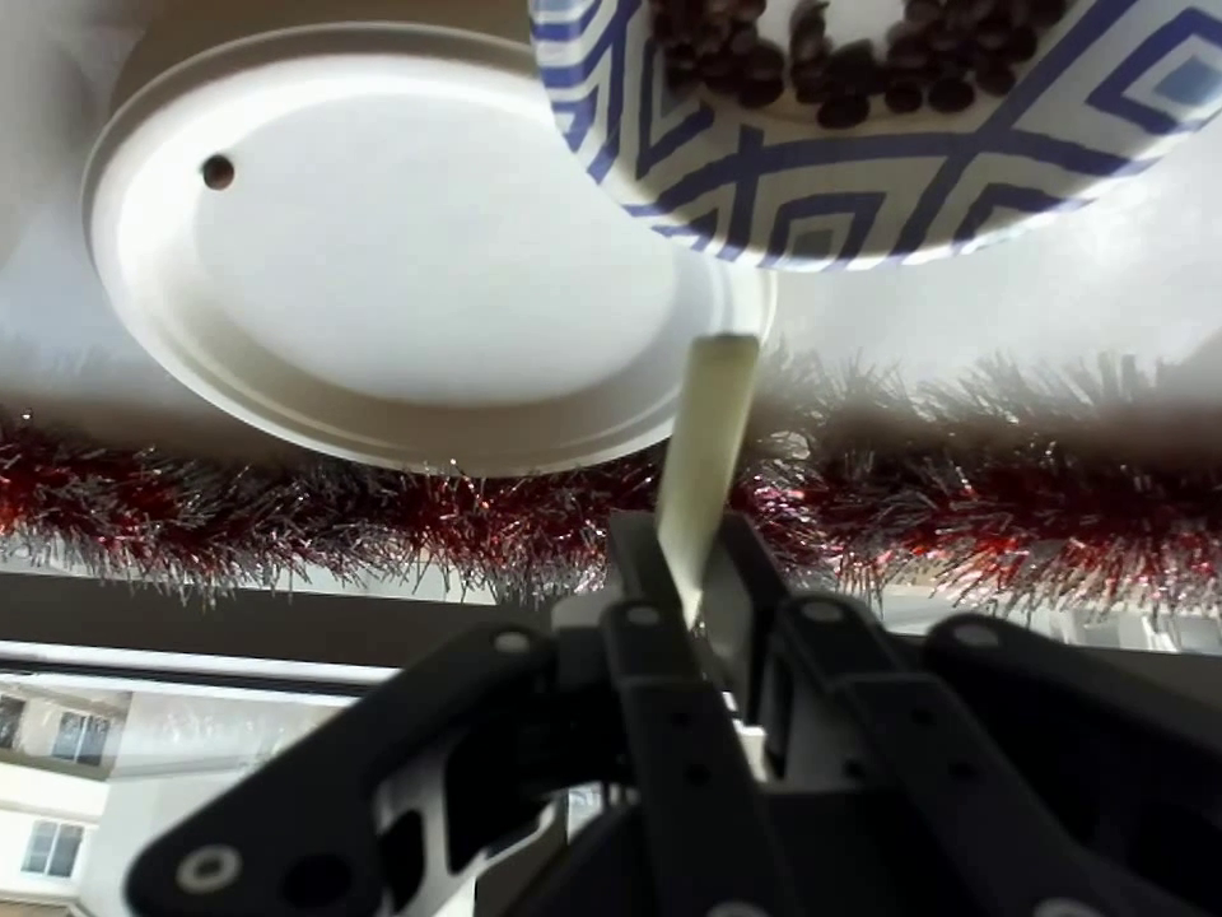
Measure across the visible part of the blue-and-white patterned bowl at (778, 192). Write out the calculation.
True size ~ 13.7 cm
Edge pixels: (564, 135), (1186, 135)
Size in pixels = 1186 - 564 = 622 px
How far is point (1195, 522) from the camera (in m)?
0.418
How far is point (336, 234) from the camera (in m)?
0.307
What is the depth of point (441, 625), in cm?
58.2
